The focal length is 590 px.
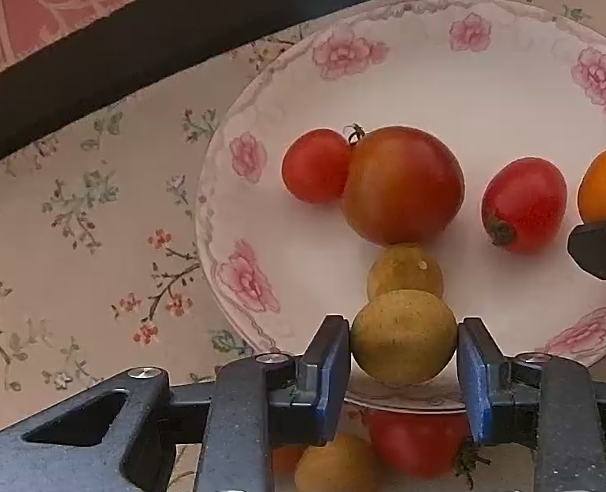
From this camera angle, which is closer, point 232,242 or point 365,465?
point 365,465

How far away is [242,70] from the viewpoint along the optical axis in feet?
0.989

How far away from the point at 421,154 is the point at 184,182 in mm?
124

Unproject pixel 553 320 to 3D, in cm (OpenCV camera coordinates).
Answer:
(8.1, 2.6, 17.9)

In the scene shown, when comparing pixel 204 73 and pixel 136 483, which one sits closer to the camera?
pixel 136 483

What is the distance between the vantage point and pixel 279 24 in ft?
1.024

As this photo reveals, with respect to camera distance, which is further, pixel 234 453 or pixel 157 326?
pixel 157 326

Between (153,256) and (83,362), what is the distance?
5.6 centimetres

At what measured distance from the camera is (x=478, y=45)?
0.244 metres

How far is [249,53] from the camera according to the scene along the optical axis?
30.5 centimetres

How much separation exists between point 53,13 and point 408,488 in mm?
273

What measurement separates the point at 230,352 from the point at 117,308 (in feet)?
0.192

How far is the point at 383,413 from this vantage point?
17.3 cm

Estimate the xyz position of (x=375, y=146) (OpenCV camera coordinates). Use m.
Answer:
(0.024, -0.033, 0.195)

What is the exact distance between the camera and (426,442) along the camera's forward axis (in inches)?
6.45

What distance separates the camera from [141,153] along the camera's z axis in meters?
0.290

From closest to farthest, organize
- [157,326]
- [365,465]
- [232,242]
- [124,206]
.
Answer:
1. [365,465]
2. [232,242]
3. [157,326]
4. [124,206]

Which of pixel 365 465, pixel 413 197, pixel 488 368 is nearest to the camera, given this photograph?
pixel 488 368

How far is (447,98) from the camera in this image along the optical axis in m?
0.245

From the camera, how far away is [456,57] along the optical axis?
0.249 meters

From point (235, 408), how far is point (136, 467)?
0.067 ft

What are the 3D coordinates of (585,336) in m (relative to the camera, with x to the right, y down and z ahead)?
(0.083, 0.028, 0.159)

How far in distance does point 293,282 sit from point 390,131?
65 mm
